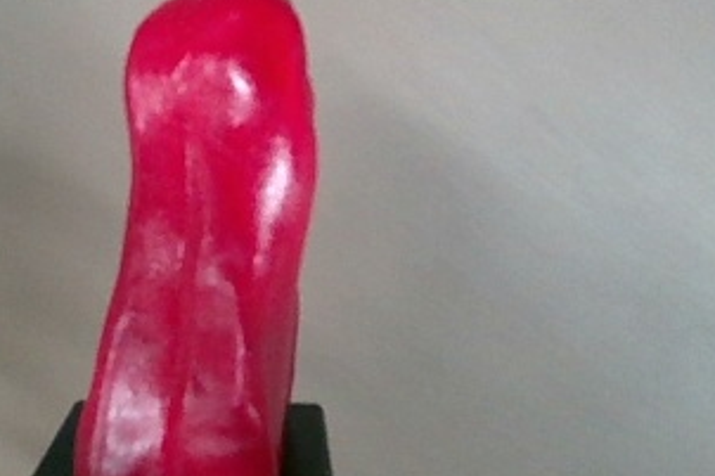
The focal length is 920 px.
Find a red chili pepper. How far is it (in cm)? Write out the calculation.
Position in the image: (178, 444)
Opposite edges: (104, 333), (295, 351)
Span in pixels = √((295 - 104)² + (351 - 333)²) = 192 px
Real span ≈ 2.6 cm
Depth = focal length × real span / span in pixels = 920 × 2.6 / 192 = 12.5 cm
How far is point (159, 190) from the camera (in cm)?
11.9
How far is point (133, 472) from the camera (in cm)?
12.1
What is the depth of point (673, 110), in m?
0.263
